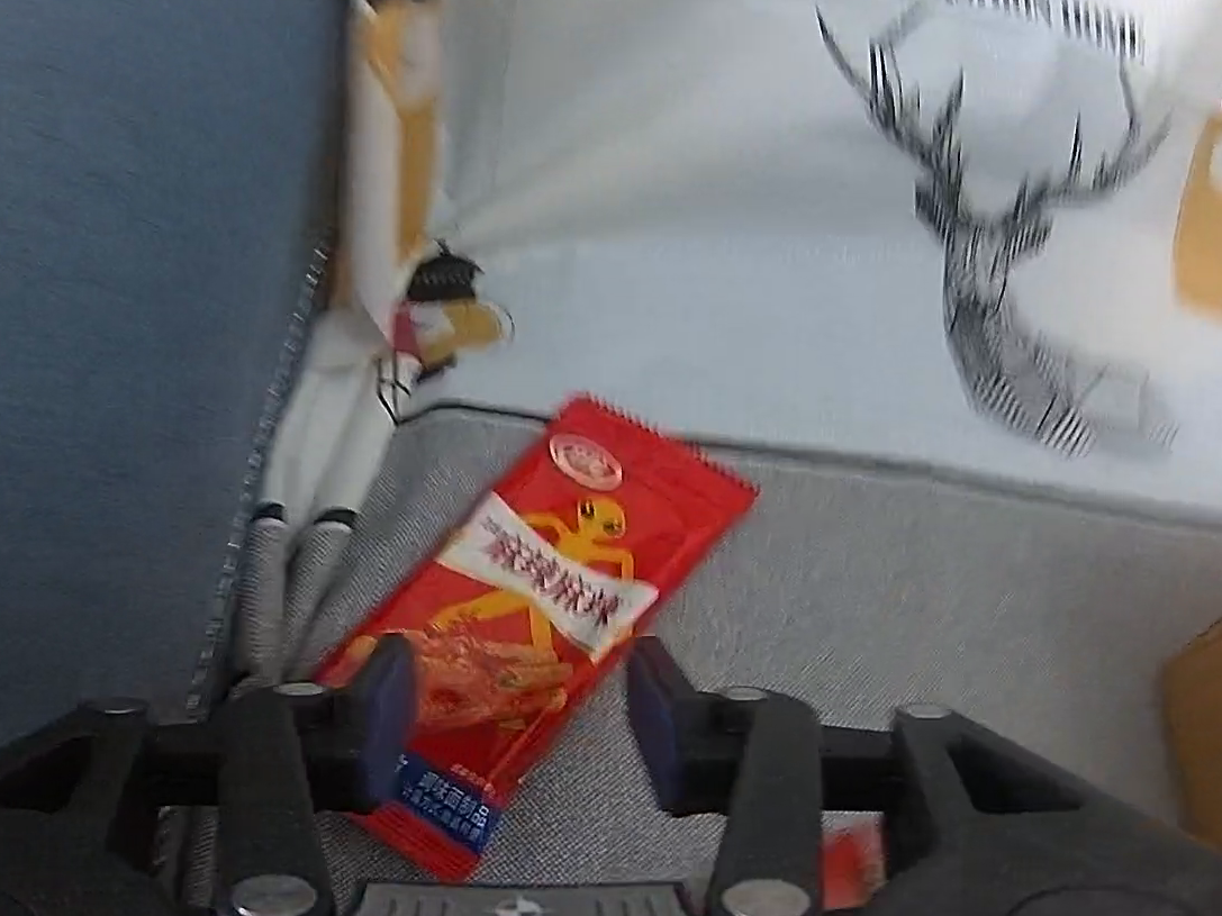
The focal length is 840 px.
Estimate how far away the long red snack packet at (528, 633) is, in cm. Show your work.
Actual span ≈ 5.4 cm
Endpoints: (431, 559), (594, 684)
Span in the image = √((594 − 431)² + (684 − 559)²) = 205 px
Distance from the camera = focal length × actual span ÷ span in the image = 840 × 5.4 ÷ 205 = 22.1 cm
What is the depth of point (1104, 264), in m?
0.324
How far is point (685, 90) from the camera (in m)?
0.303
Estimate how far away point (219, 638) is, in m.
0.177
